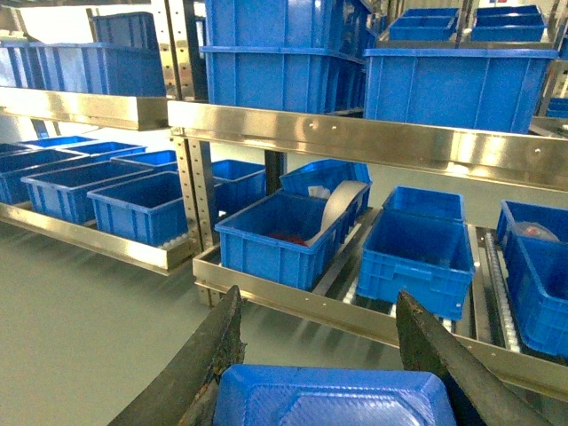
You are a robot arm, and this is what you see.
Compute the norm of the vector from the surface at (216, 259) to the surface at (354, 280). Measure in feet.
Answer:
1.6
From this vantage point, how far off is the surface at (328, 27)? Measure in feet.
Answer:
2.7
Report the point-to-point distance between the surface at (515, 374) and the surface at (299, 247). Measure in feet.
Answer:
2.1
